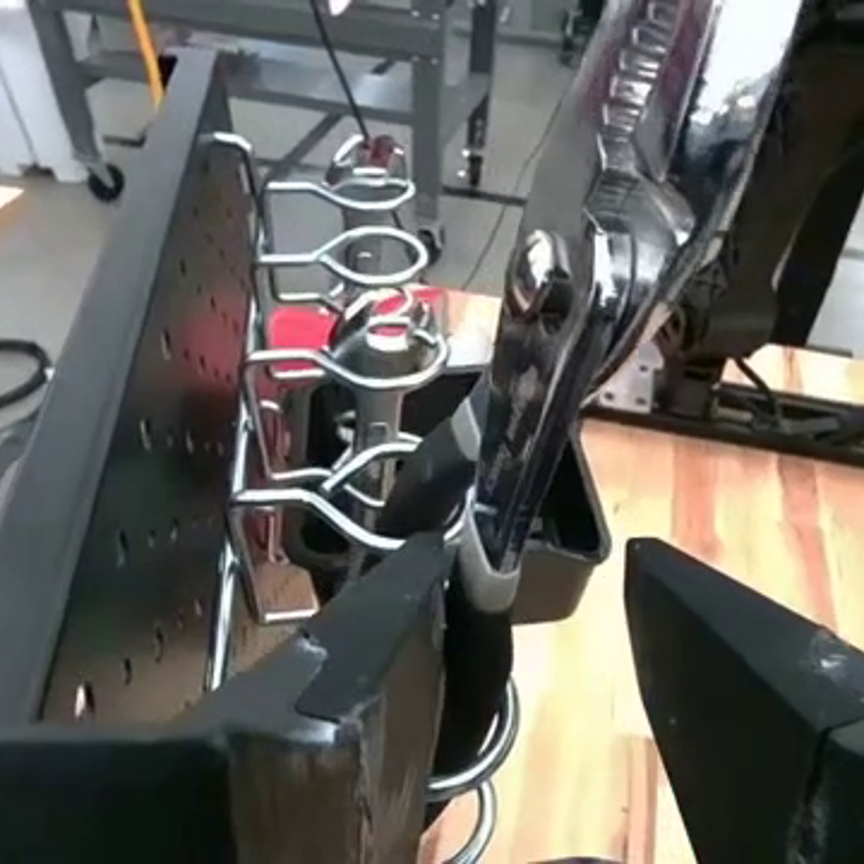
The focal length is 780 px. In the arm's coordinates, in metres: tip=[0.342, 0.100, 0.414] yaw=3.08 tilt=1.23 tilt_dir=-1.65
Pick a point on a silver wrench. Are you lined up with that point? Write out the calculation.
Silver wrench: pixel (574, 313)
Going straight down, the gripper lands at: (543, 576)
Error right in the picture ≈ 0.000 m
Error up in the picture ≈ 0.002 m
Picture right, in the arm's axes = (cos(yaw), sin(yaw)) = (cos(3.08), sin(3.08)) = (-0.998, 0.062)
Picture up, in the arm's axes = (-sin(yaw), cos(yaw)) = (-0.062, -0.998)
Move = error right · picture right + error up · picture up = 0.000 · (-0.998, 0.062) + 0.002 · (-0.062, -0.998) = (0.000, -0.002) m
New position = tip + move = (0.342, 0.100) + (0.000, -0.002) = (0.342, 0.098) m
Length of the move = √(0.000² + (-0.002)²) = 0.002 m
Lined up (within 0.02 m)? 0.002 < 0.02, so yes
